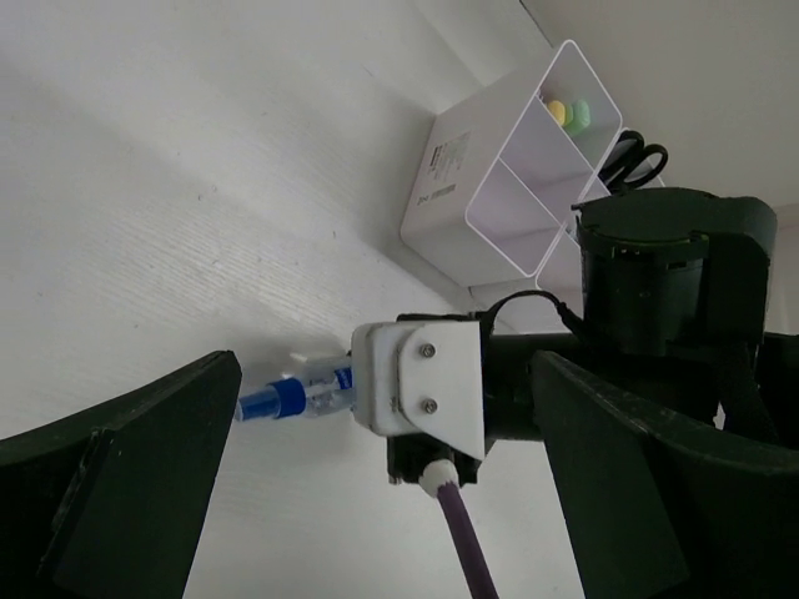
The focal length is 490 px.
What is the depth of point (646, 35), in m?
0.615
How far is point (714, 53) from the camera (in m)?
0.612
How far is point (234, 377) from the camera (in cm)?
14.7
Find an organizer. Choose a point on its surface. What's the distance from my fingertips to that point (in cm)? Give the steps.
Where the fingertips would meet: pixel (383, 359), depth ≈ 14.9 cm
Organizer: pixel (503, 174), depth ≈ 36.0 cm
Forward = object depth - fingertip depth = 36.0 - 14.9 = 21.1 cm
Right of the fingertips ≈ 8.0 cm
Down from the fingertips ≈ -11.4 cm
Total distance = sqrt(forward^2 + right^2 + down^2) = sqrt(21.1^2 + 8.0^2 + (-11.4)^2) = 25.3 cm
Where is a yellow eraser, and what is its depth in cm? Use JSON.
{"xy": [556, 106], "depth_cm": 37.4}
